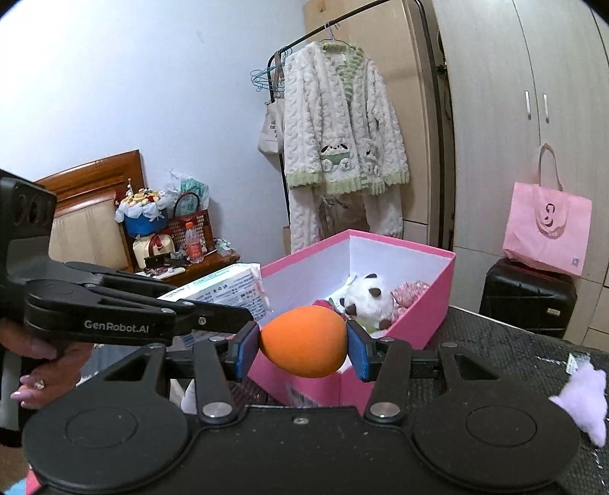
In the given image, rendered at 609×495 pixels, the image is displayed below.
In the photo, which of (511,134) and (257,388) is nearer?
(257,388)

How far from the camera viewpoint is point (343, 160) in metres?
1.004

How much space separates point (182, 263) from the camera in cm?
111.8

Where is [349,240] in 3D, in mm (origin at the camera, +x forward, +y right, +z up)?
(509, 88, 44)

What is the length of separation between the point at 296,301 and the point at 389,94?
1.157 metres

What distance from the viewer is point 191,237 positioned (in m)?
1.130

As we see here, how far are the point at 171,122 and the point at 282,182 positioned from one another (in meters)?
0.737

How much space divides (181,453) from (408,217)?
139.9 centimetres

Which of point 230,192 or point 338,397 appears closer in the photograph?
point 338,397

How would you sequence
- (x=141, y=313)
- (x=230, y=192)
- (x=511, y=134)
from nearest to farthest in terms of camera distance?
(x=141, y=313)
(x=511, y=134)
(x=230, y=192)

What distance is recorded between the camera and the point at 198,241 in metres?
1.151

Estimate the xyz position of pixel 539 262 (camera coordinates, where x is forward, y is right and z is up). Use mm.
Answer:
(671, 769, 8)

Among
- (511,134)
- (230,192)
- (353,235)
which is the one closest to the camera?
(353,235)

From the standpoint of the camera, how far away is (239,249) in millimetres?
1604

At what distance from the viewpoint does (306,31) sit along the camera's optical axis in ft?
4.517

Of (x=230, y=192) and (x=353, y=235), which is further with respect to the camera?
(x=230, y=192)

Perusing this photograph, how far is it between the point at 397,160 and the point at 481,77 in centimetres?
51.9

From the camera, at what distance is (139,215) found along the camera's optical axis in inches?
40.61

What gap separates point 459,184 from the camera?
945mm

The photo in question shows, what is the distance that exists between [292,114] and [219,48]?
78.5 cm

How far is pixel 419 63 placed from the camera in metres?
0.940

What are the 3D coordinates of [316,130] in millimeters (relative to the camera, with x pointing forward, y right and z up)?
(939, 57, 480)

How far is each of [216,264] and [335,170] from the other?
0.605 metres
